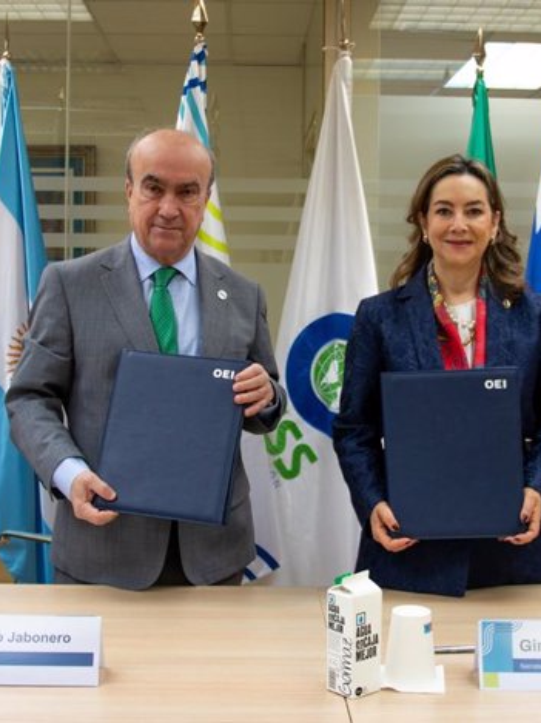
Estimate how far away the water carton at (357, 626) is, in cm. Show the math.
Edges: (354, 573), (353, 698)
Actual size ≈ 17.9 cm
Size in the image = √((354 − 353)² + (698 − 573)²) = 125 px
Focal length ≈ 980 px
Distance from the camera = focal length × actual size / size in the image = 980 × 17.9 / 125 = 140.3 cm
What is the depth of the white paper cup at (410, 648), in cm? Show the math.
Edges: (410, 604), (410, 692)
Actual size ≈ 12.9 cm
Size in the image = 692 − 604 = 88 px
Distance from the camera = focal length × actual size / size in the image = 980 × 12.9 / 88 = 143.7 cm
